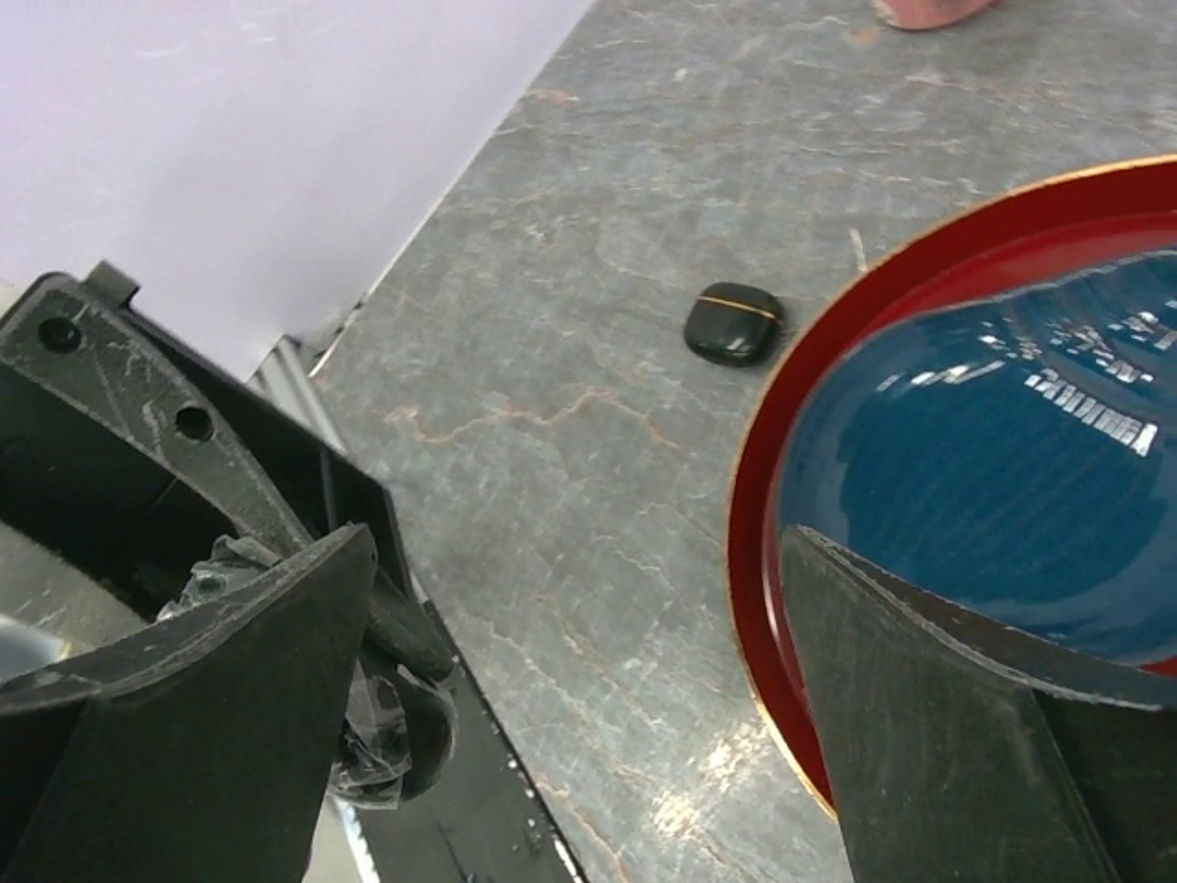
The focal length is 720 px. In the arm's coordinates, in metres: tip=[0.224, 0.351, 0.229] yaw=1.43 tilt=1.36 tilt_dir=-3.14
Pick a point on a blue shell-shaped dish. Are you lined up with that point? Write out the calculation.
Blue shell-shaped dish: at (982, 449)
Where the gripper would land if it went straight down: (854, 668)
Error right in the image ≈ 0.071 m
Error up in the image ≈ 0.075 m
Image right, in the arm's axes = (cos(yaw), sin(yaw)) = (cos(1.43), sin(1.43)) = (0.140, 0.990)
Image up, in the arm's axes = (-sin(yaw), cos(yaw)) = (-0.990, 0.140)
Move = error right * image right + error up * image up = 0.071 * (0.140, 0.990) + 0.075 * (-0.990, 0.140) = (-0.064, 0.081) m
New position = tip + move = (0.224, 0.351) + (-0.064, 0.081) = (0.160, 0.432) m
Length of the move = sqrt((-0.064)^2 + 0.081^2) = 0.103 m
Lined up (within 0.02 m)? 0.103 >= 0.02, so no
